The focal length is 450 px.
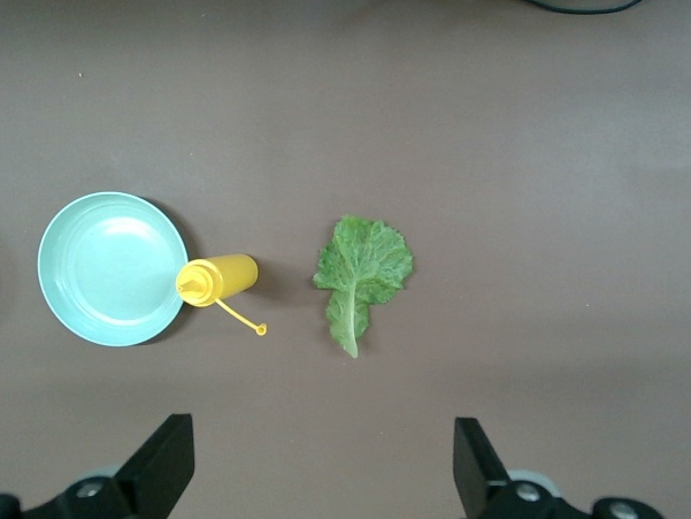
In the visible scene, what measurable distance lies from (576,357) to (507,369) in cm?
8.8

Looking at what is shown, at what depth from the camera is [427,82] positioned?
21.59 inches

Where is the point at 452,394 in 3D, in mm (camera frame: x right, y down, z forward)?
(139, 175, 572)

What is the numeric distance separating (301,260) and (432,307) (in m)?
0.179

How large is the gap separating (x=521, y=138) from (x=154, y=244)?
48.6 centimetres

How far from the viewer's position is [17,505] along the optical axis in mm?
111

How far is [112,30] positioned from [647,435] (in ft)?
2.834

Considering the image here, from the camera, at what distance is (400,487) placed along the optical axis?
58.6 centimetres

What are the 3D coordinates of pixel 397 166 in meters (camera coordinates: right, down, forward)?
(0.065, -0.117, 0.559)

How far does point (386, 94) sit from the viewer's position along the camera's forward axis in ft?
1.817

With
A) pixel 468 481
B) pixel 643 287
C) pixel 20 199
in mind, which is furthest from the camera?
pixel 20 199

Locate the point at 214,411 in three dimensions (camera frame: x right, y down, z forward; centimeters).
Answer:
(-17.7, 20.6, 60.2)

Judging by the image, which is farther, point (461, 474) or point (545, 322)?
point (545, 322)

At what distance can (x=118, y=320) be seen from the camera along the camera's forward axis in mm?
598

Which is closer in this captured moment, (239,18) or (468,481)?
(468,481)

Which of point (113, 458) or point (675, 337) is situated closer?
point (675, 337)

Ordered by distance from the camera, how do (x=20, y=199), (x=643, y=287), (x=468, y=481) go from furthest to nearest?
1. (x=20, y=199)
2. (x=643, y=287)
3. (x=468, y=481)

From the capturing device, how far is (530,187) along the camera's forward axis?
54.6cm

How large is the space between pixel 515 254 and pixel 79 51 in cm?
61.8

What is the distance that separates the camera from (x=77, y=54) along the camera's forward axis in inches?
23.00

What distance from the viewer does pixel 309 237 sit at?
57.5 cm

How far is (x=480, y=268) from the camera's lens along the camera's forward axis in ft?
1.832

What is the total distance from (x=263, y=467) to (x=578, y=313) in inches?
18.20
